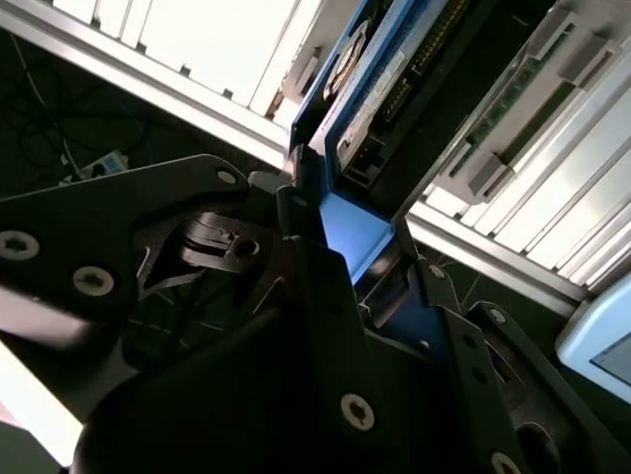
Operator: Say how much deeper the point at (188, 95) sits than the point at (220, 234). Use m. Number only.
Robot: 0.273
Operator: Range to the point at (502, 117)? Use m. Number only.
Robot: 0.347
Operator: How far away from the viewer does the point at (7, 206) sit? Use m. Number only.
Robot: 0.072
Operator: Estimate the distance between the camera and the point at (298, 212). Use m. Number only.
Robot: 0.113
